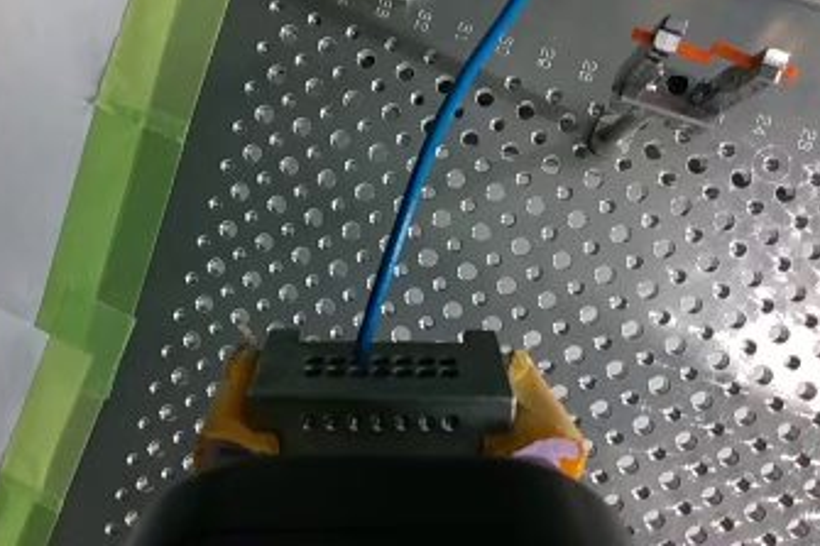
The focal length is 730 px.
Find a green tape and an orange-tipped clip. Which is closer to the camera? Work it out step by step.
Green tape: pixel (148, 94), depth: about 37.2 cm
Orange-tipped clip: pixel (767, 69), depth: about 17.6 cm
Comparison: 17.6 < 37.2
Answer: orange-tipped clip
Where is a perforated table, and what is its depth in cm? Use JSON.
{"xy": [644, 326], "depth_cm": 34.3}
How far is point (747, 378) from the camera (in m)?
0.34
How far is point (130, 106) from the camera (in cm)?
37.3
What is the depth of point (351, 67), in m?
0.36
